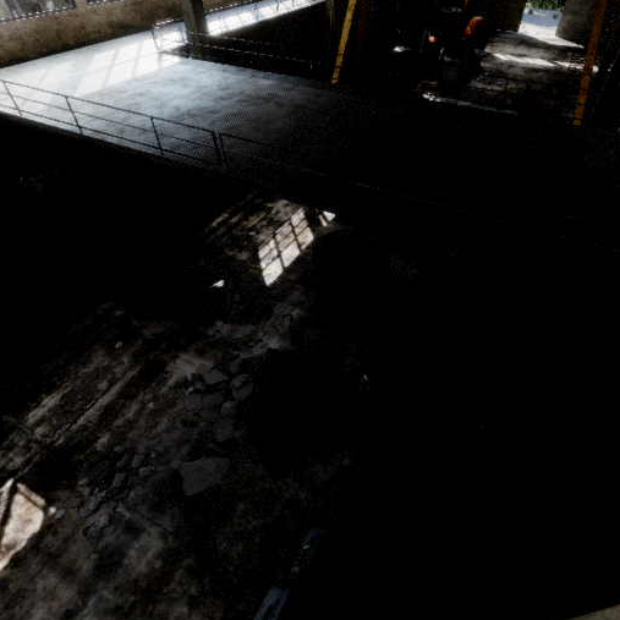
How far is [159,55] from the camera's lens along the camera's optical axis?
11.8 metres

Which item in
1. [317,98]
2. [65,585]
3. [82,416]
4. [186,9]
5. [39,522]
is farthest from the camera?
[186,9]

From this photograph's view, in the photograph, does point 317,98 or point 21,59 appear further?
point 21,59

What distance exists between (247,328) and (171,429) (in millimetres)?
2821

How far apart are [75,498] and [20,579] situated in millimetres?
1191

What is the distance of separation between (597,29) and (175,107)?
15.2 m

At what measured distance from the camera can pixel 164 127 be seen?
26.3 feet

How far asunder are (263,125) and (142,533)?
7.71 metres

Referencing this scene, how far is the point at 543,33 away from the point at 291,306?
37512 mm

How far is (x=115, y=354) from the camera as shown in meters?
9.32

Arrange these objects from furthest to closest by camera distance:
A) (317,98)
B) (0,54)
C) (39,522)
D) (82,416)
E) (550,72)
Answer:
(550,72), (0,54), (317,98), (82,416), (39,522)

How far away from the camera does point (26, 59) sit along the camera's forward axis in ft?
37.7

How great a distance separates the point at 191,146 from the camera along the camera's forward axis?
7.38 metres

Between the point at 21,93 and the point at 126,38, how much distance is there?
5381 millimetres

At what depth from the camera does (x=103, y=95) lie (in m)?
9.41

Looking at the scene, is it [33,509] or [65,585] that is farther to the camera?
[33,509]

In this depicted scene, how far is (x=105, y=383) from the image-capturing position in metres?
8.78

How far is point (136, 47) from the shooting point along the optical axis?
1250cm

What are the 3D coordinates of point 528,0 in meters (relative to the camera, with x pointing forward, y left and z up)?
(40.56, -24.07, 33.93)

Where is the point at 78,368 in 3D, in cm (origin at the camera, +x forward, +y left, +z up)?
(909, 504, -128)

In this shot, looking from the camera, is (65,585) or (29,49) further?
(29,49)

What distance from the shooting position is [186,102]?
9000 millimetres

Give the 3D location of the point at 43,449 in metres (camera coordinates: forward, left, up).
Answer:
(7.82, 4.96, -2.61)
